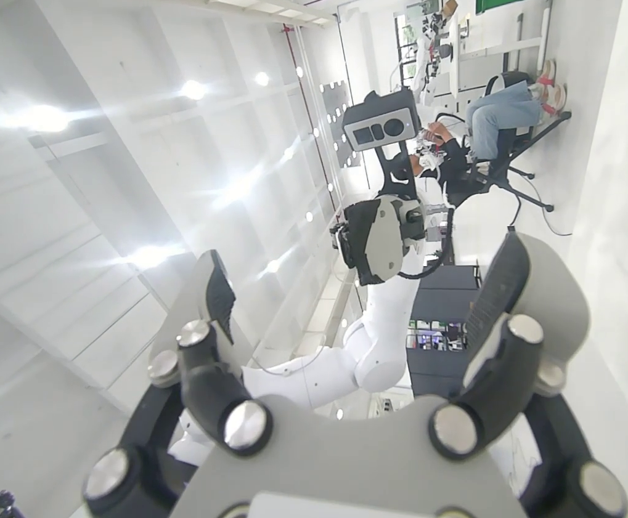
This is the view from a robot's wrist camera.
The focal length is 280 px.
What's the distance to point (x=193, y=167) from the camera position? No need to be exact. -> 3.9 metres
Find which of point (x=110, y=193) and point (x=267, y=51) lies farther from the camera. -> Point (x=267, y=51)
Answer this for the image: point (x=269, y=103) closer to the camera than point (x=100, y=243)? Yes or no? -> No
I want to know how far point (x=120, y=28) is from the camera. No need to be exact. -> 3.2 metres
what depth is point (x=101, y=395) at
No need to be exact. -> 3.7 metres
